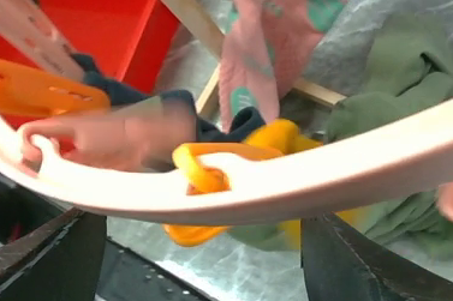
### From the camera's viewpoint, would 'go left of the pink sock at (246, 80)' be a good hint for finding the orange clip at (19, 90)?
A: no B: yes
B

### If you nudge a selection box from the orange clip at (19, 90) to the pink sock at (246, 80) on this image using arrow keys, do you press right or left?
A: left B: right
B

